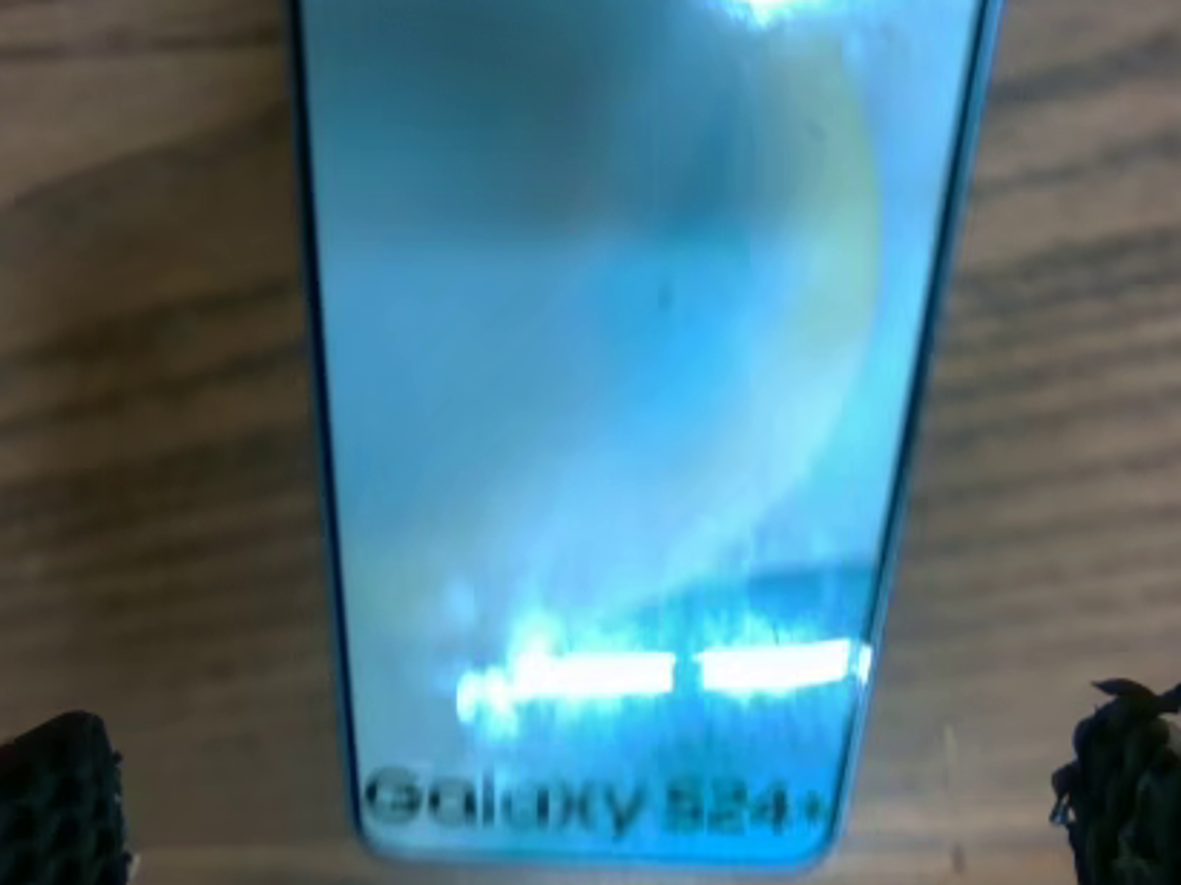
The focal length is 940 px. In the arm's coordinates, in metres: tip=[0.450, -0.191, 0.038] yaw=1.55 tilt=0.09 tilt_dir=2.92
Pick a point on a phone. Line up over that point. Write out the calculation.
Phone: pixel (639, 107)
Spot straight below the gripper: (558, 599)
Gap right in the picture ≈ 0.008 m
Gap up in the picture ≈ 0.062 m
Picture right, in the arm's axes = (cos(yaw), sin(yaw)) = (cos(1.55), sin(1.55)) = (0.021, 1.000)
Picture up, in the arm's axes = (-sin(yaw), cos(yaw)) = (-1.000, 0.021)
Move = gap right × picture right + gap up × picture up = 0.008 × (0.021, 1.000) + 0.062 × (-1.000, 0.021) = (-0.062, 0.009) m
Goal = tip + move = (0.450, -0.191) + (-0.062, 0.009) = (0.388, -0.182) m
Distance to move = √((-0.062)² + 0.009²) = 0.063 m
Lined up before moving (within 0.02 m)? 0.063 ≥ 0.02, so no
